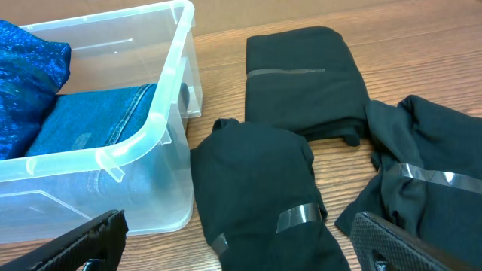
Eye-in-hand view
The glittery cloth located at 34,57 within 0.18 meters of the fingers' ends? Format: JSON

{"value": false}

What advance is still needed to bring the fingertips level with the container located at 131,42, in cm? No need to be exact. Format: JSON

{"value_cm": 30}

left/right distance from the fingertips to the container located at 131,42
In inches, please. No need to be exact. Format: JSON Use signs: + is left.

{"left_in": 6}

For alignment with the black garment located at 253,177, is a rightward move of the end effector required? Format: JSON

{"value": true}

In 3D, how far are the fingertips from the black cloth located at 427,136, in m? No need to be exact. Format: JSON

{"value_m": 0.24}

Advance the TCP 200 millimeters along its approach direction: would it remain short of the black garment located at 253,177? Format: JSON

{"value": false}

